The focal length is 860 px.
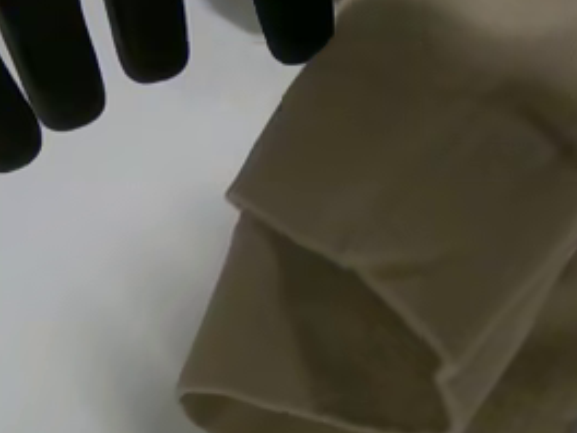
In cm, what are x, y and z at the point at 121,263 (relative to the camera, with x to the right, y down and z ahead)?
(-5.2, 1.5, 26.8)

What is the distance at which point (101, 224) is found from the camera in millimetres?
291

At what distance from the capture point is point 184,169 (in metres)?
0.289

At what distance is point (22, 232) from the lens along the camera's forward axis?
1.038ft

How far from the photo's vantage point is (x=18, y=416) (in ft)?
0.789

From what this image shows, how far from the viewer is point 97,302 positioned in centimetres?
26.0

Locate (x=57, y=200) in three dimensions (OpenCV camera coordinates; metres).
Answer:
(-0.086, -0.006, 0.320)

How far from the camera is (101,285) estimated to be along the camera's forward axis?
26.6cm

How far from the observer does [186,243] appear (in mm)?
258

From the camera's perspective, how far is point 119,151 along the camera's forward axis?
0.321 m

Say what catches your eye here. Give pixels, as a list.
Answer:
- open leg hem (394,353)
